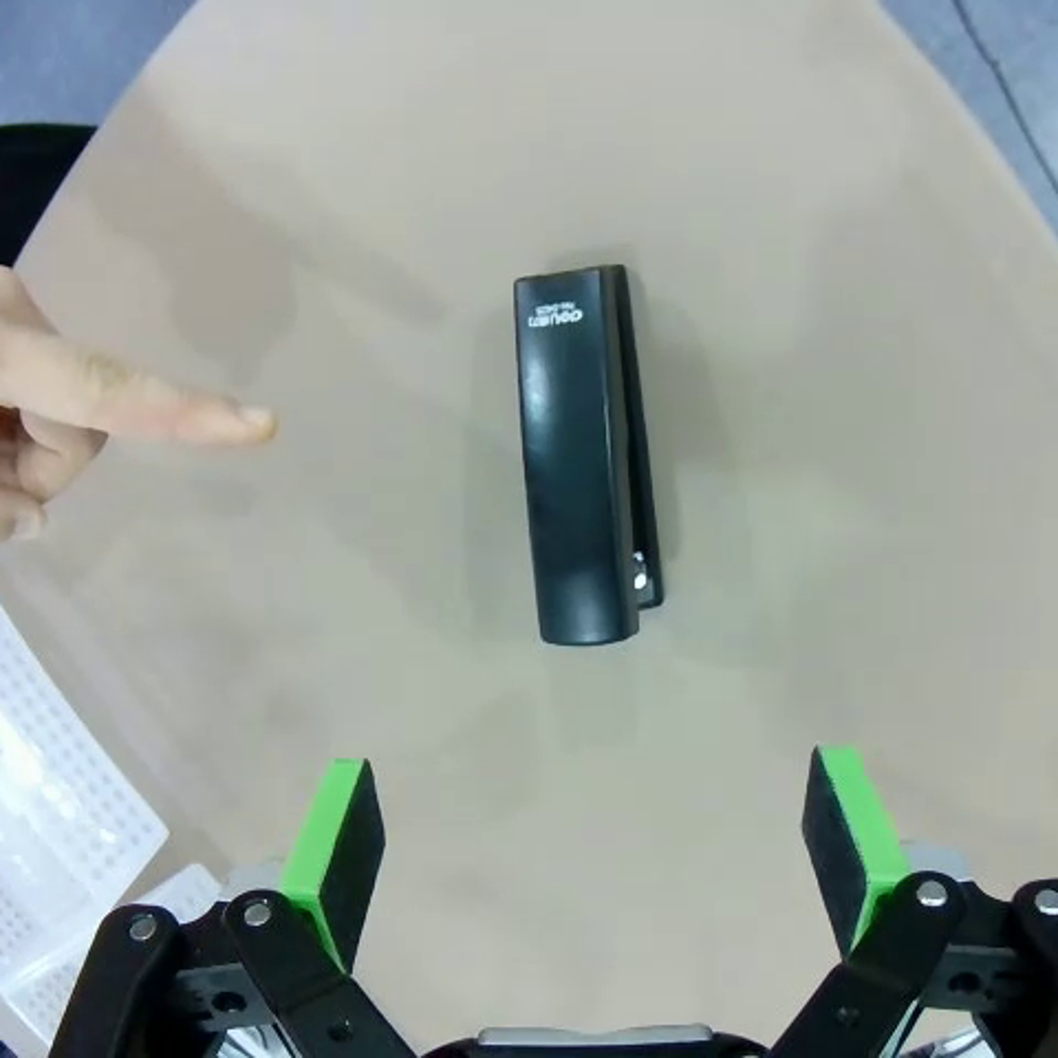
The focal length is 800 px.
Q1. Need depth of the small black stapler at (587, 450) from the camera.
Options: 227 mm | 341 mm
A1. 227 mm

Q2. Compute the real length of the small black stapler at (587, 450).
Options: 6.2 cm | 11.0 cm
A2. 11.0 cm

